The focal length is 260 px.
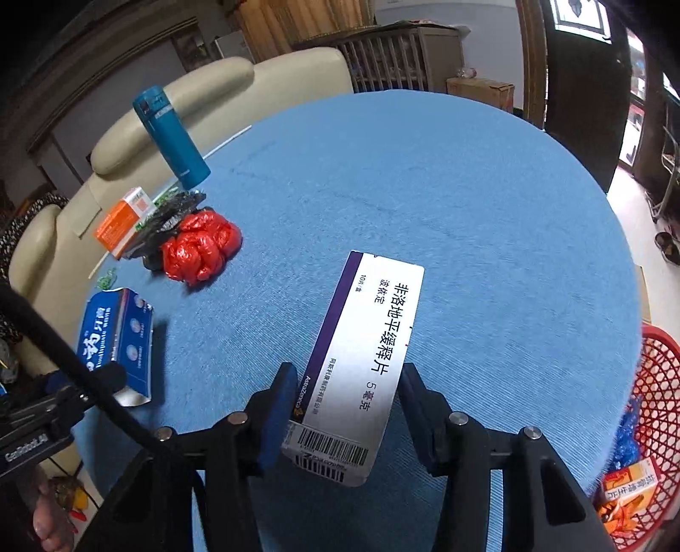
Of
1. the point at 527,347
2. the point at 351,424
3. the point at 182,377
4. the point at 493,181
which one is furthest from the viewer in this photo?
the point at 493,181

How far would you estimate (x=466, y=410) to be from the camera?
4.55 inches

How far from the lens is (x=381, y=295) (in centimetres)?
12.4

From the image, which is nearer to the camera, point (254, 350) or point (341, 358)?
point (341, 358)

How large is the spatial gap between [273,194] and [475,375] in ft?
0.897

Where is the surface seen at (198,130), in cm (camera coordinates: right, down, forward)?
(-39.9, -46.2, 52.1)

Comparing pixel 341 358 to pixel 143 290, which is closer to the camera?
pixel 341 358

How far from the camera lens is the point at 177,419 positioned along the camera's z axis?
0.151m

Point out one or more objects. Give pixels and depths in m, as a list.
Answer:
- medicine box (361, 361): 0.107 m

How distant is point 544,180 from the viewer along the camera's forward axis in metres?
0.195

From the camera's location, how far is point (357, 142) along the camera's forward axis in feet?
1.023

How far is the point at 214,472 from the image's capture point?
0.165 feet

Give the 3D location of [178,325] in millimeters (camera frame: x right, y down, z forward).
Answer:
(-152, 23, 204)

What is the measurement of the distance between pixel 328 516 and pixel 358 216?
0.219 meters

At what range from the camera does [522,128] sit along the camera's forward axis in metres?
0.269

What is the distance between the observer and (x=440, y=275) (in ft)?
0.542

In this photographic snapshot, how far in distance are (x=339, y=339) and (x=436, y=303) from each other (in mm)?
73

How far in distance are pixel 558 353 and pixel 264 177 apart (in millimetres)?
371
